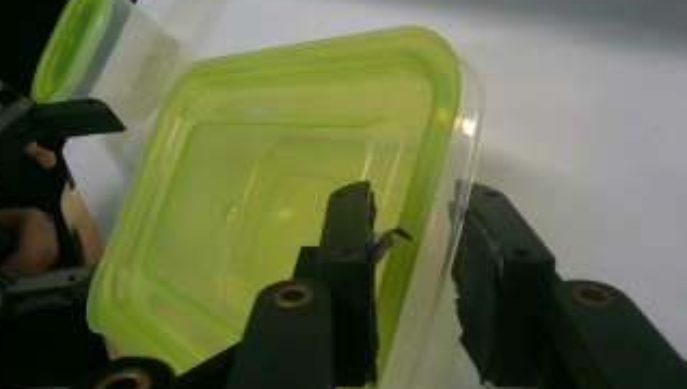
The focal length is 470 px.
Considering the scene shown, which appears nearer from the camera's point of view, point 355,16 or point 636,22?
point 636,22

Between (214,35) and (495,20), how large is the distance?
0.211m

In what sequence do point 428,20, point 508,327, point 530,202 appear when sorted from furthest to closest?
point 428,20 → point 530,202 → point 508,327

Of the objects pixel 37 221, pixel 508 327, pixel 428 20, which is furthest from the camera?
pixel 37 221

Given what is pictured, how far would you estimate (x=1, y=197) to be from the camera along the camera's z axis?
295mm

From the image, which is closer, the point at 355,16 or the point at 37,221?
the point at 355,16

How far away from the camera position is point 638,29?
0.410 feet

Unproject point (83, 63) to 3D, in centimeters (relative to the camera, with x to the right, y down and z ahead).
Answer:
(-16.0, -8.1, 30.0)

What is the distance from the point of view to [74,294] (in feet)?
0.783

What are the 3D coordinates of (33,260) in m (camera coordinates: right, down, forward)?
(-0.176, 0.038, 0.277)

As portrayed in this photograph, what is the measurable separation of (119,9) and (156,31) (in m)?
0.029

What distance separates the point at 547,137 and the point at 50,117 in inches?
10.05

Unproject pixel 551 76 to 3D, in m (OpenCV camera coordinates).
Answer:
(0.064, -0.036, 0.139)

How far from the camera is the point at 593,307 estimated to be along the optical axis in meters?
0.064

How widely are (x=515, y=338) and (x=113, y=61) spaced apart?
1.044ft

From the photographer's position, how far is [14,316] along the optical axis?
24.7 cm

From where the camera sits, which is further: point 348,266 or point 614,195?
point 614,195

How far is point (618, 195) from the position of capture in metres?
0.117

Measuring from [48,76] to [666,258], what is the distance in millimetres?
378

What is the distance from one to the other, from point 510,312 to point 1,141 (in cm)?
27.9

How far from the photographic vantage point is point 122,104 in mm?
330

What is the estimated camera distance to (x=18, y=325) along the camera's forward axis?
25.7cm

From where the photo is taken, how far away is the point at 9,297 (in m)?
0.237
